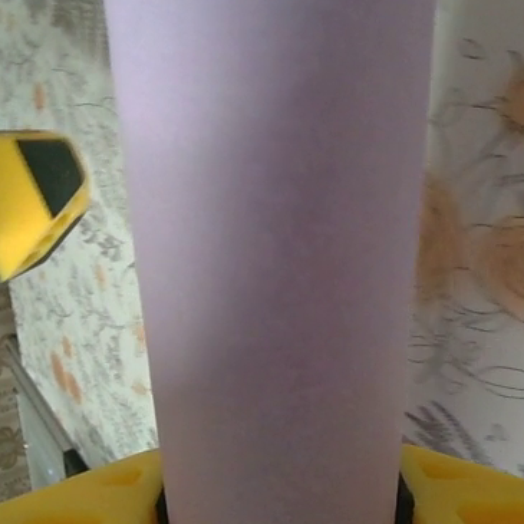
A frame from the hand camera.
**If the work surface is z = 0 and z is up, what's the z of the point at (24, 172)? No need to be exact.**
It's 3 inches up.

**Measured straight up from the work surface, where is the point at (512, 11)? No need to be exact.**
Its height is 0 inches.

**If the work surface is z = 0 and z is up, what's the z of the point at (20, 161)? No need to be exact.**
Its height is 3 inches.

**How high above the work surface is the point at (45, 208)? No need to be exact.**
It's 3 inches up.

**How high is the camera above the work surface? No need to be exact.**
The camera is at 5 inches.

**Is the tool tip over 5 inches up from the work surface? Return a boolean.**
False

